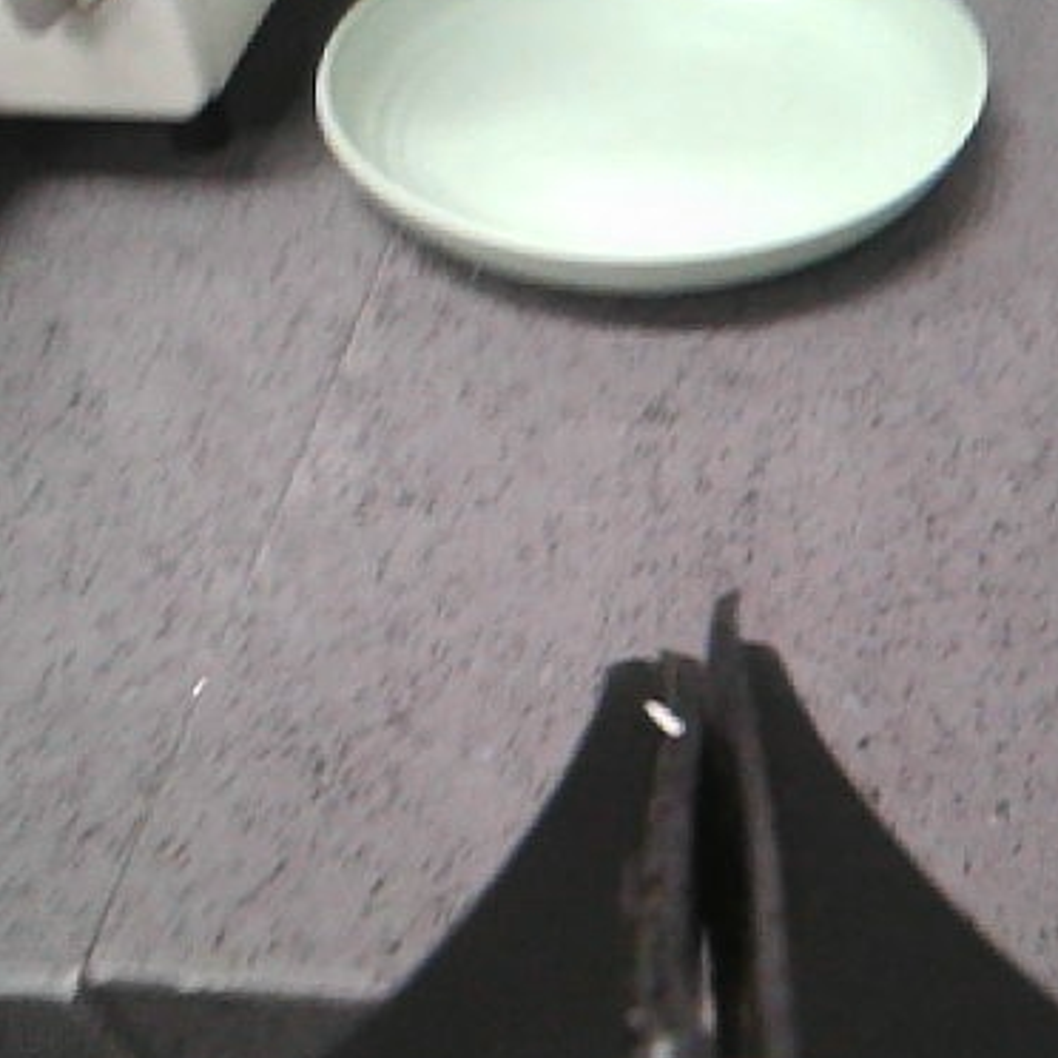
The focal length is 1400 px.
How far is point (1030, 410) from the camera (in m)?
0.344
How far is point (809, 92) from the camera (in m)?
0.445
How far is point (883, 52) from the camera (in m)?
0.446
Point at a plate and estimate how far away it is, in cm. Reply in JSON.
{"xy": [612, 98], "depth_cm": 44.8}
